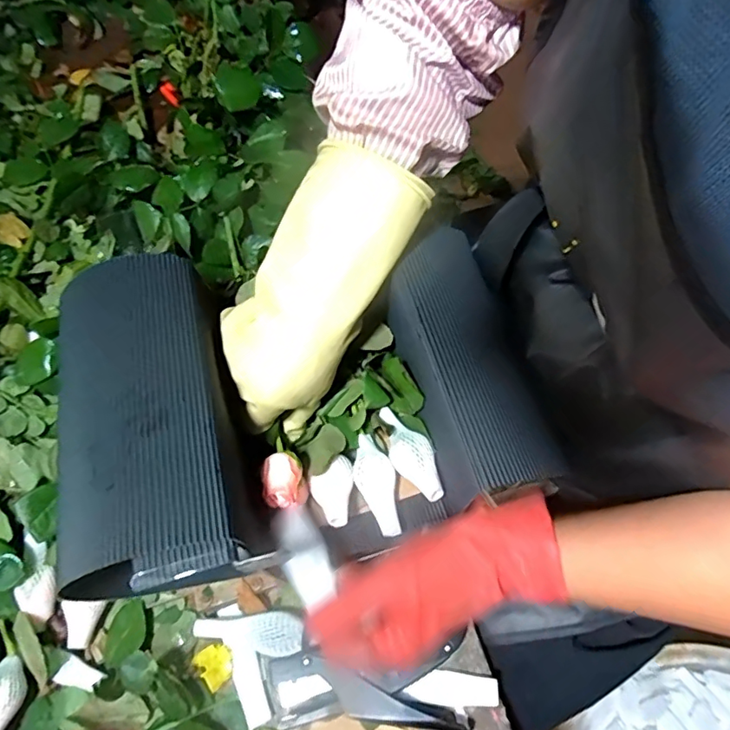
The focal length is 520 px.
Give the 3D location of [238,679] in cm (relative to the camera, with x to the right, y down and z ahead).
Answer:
(-10.0, 25.0, 41.3)

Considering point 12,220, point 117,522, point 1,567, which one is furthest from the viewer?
point 12,220

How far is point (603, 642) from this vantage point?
1.392 ft

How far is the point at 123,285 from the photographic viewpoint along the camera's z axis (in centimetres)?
35.8

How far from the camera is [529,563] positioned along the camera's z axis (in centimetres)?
32.2

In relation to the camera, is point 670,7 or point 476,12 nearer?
point 670,7

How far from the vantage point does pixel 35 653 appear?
0.42 m

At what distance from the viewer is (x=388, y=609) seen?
315 millimetres

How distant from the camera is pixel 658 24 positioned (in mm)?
199

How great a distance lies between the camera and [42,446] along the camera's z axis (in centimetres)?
46.8

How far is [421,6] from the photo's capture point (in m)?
0.32

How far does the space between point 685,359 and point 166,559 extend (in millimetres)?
266

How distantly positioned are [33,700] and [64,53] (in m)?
0.83

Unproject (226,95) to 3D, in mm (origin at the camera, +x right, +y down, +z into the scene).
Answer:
(-133, -259, 501)

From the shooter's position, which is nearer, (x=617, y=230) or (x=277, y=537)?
(x=617, y=230)

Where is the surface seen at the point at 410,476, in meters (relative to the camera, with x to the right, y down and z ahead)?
(0.035, 0.085, 0.398)

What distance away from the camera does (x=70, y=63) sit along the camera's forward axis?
30.17 inches

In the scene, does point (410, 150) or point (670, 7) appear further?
point (410, 150)

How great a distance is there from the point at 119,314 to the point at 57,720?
0.32 m

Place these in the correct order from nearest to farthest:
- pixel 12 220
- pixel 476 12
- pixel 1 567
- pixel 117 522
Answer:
pixel 117 522
pixel 476 12
pixel 1 567
pixel 12 220

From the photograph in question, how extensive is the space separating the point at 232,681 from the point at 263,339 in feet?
0.91

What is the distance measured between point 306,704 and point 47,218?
559 millimetres

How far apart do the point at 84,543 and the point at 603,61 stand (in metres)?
0.34
